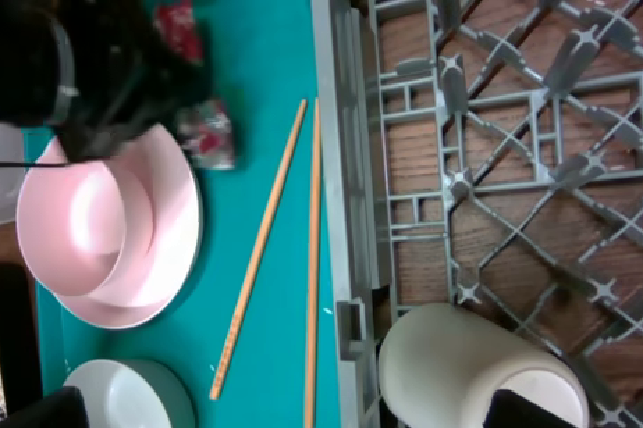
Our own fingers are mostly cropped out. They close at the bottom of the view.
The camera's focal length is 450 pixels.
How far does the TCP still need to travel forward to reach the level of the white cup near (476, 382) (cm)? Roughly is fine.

Still 7 cm.

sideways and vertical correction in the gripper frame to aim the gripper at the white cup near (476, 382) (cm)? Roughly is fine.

You'd move 8 cm to the right and 5 cm down.

